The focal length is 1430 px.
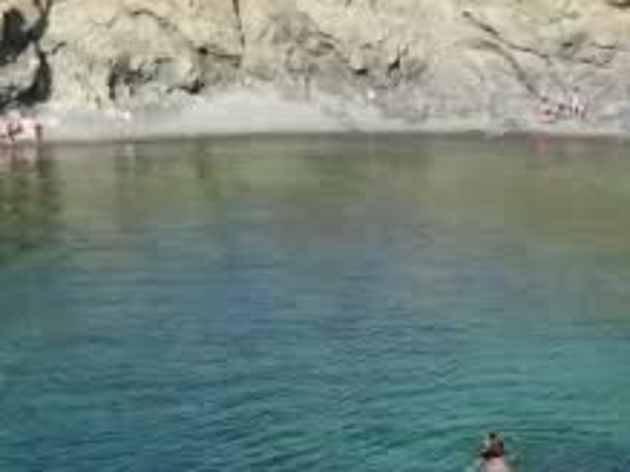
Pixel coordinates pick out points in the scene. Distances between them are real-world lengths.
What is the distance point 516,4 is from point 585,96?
6.34 meters

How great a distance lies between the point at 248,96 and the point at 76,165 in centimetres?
1286

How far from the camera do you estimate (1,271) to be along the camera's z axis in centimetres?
5150

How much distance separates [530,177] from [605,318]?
23.4m

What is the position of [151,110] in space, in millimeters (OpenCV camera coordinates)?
(-8852, -6755, 79162)

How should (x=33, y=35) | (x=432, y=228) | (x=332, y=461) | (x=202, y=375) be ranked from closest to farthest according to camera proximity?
1. (x=332, y=461)
2. (x=202, y=375)
3. (x=432, y=228)
4. (x=33, y=35)

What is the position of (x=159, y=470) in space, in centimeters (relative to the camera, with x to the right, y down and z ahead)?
(-356, 539, 3292)

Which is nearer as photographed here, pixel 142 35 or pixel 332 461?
pixel 332 461

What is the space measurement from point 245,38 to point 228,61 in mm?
1633

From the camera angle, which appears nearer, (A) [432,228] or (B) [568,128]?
(A) [432,228]

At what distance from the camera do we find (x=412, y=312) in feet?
149

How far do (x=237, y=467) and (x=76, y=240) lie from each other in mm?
24549

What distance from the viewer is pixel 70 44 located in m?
77.6

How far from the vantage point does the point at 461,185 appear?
215 feet

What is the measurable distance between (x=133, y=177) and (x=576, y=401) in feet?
116

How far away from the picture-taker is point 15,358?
41.6m

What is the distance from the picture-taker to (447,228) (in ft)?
187

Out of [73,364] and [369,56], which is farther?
[369,56]

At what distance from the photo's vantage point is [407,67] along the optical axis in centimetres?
8051

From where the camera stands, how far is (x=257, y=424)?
117 ft

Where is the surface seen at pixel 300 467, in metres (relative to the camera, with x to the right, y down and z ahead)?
(-0.33, 5.35, 32.95)

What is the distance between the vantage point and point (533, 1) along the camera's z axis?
79.2 metres

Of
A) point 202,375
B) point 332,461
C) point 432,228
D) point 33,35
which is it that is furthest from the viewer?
point 33,35
